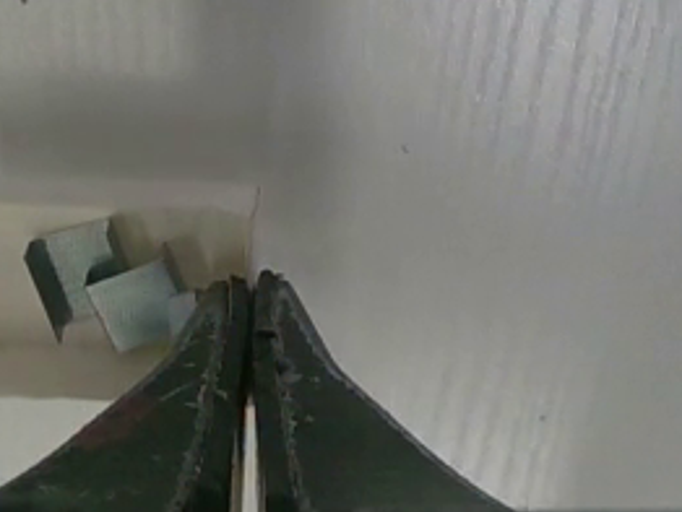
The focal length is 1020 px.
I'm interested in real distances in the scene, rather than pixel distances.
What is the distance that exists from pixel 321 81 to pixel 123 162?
0.03 metres

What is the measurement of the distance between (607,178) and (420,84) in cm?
3.3

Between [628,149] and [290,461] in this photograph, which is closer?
[290,461]

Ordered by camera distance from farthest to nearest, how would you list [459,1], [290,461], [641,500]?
[641,500] → [459,1] → [290,461]

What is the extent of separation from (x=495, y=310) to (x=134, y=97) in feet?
0.23

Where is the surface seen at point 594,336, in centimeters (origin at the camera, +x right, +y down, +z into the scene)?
(4.2, 1.3, 17.5)

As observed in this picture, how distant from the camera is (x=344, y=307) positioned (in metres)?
0.17

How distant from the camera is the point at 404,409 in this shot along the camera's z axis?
0.597 ft

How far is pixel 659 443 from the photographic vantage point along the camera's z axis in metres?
0.19

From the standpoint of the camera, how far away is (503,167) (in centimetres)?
15.8

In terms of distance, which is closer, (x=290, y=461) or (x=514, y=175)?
(x=290, y=461)

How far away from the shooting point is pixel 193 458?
0.277ft

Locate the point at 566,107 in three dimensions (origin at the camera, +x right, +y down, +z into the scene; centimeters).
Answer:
(3.4, -2.2, 15.4)

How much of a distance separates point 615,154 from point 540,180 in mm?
12

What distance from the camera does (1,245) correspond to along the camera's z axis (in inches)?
5.64

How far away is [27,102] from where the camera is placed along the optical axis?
0.498 ft

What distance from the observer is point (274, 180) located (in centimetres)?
15.9

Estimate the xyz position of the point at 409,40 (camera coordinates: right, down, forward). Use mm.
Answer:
(10, -32, 148)

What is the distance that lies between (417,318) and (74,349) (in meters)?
0.06

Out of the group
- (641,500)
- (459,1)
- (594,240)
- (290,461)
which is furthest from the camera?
(641,500)

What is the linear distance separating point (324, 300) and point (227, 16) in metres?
0.05

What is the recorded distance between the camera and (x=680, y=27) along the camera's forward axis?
148 millimetres
